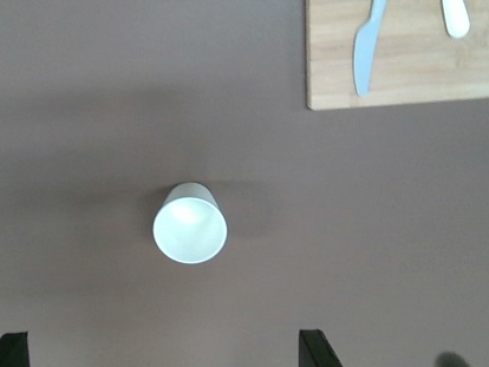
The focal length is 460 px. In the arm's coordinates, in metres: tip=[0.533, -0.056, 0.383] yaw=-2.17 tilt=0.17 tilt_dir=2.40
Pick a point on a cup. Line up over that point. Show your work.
Cup: at (189, 228)
Where the gripper would land: (189, 130)
Offset right in the image ≈ 0.001 m
Offset up in the image ≈ -0.096 m
Image right, in the arm's axes = (cos(yaw), sin(yaw)) = (cos(-2.17), sin(-2.17)) = (-0.564, -0.826)
Image up, in the arm's axes = (-sin(yaw), cos(yaw)) = (0.826, -0.564)
Move = offset right * image right + offset up * image up = 0.001 * (-0.564, -0.826) + (-0.096) * (0.826, -0.564) = (-0.080, 0.053) m
New position = tip + move = (0.533, -0.056) + (-0.080, 0.053) = (0.453, -0.003) m
Length of the move = sqrt((-0.080)^2 + 0.053^2) = 0.096 m
Lined up already (within 0.02 m)? 0.096 >= 0.02, so no
